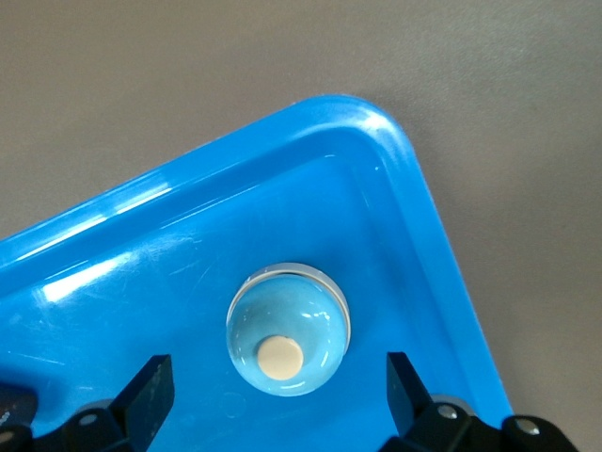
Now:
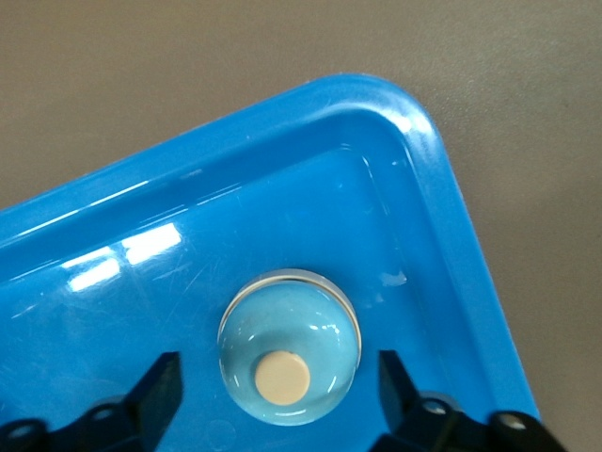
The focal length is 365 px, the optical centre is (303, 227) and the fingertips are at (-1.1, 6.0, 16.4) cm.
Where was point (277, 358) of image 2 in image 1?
[275, 342]
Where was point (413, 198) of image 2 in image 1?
[390, 200]
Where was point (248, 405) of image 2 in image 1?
[254, 380]
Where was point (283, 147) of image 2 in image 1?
[276, 159]
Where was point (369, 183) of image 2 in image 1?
[353, 185]
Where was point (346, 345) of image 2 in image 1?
[335, 328]
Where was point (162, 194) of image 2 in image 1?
[175, 202]
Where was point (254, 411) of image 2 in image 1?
[259, 385]
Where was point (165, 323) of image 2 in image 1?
[181, 311]
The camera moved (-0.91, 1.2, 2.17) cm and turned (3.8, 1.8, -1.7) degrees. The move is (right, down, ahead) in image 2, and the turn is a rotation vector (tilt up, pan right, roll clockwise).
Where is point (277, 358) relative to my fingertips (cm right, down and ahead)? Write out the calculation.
In image 1: (275, 342)
Lens distortion: small
With the camera's turn undone = (275, 342) rotated by (-3.8, -1.8, 1.7) degrees = (259, 369)
Parallax in x = 259 − 277 = -18 px
Pixels from centre = 259 − 303 = -44 px
Depth = (focal length × move right − pixels from centre × move ahead) / parallax = (365 × (-0.91) − (-44) × 2.17) / (-18) = (-332.15 − (-95.48)) / (-18) = -236.67 / (-18) = 13.1 cm
Right of the camera = (x − centre x) × depth / focal length = (277 − 303) × 13.1 / 365 = -0.9 cm
Down from the camera = (y − centre y) × depth / focal length = (358 − 227) × 13.1 / 365 = 4.7 cm
Offset = (right, down, depth) − fingertips = (-0.9, 4.7, 13.1) − (-1.1, 6.0, 16.4) = (0.2, -1.3, -3.3) cm
Between the fingers? maybe
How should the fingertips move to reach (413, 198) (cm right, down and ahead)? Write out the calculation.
In image 1: (390, 200)
Lens distortion: small
With the camera's turn undone = (390, 200) rotated by (-3.8, -1.8, 1.7) degrees = (378, 227)
Parallax in x = 378 − 413 = -35 px
Pixels from centre = 378 − 303 = 75 px
Depth = (focal length × move right − pixels from centre × move ahead) / parallax = (365 × (-0.91) − 75 × 2.17) / (-35) = (-332.15 − 162.75) / (-35) = -494.9 / (-35) = 14.1 cm
Right of the camera = (x − centre x) × depth / focal length = (413 − 303) × 14.1 / 365 = 4.2 cm
Down from the camera = (y − centre y) × depth / focal length = (198 − 227) × 14.1 / 365 = -1.1 cm
Offset = (right, down, depth) − fingertips = (4.2, -1.1, 14.1) − (-1.1, 6.0, 16.4) = (5.3, -7.1, -2.3) cm
Between the fingers? no
